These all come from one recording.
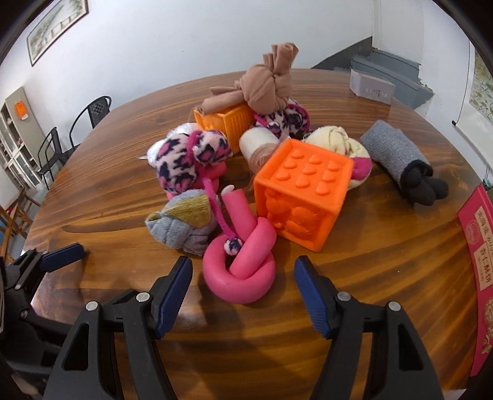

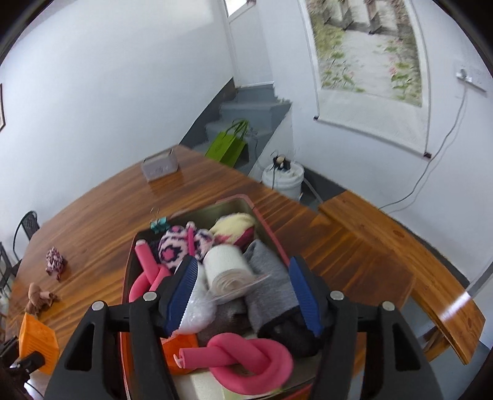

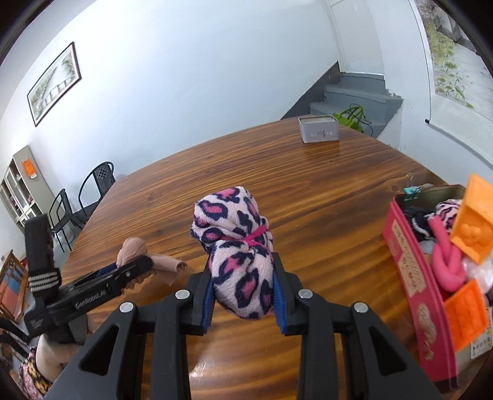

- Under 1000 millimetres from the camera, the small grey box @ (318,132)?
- yes
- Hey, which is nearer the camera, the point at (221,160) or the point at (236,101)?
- the point at (221,160)
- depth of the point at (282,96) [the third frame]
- 1658 millimetres
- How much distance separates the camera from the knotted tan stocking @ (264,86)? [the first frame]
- 151 millimetres
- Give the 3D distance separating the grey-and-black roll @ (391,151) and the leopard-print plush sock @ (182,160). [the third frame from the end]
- 200 millimetres
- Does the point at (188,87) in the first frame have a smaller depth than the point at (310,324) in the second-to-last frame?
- no
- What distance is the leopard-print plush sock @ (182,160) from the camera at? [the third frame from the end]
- 136 millimetres
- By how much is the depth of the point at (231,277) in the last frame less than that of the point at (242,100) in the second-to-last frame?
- 1790 millimetres
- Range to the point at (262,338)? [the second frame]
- 131 millimetres
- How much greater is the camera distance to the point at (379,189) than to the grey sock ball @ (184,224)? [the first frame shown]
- 41 millimetres
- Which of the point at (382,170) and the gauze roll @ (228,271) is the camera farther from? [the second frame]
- the point at (382,170)
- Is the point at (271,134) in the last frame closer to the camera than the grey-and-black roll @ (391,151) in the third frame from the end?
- no
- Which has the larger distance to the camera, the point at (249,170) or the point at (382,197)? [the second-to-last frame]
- the point at (249,170)
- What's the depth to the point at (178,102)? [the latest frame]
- 1585 millimetres
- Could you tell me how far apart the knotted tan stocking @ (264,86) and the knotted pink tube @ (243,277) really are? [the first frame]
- 165 millimetres
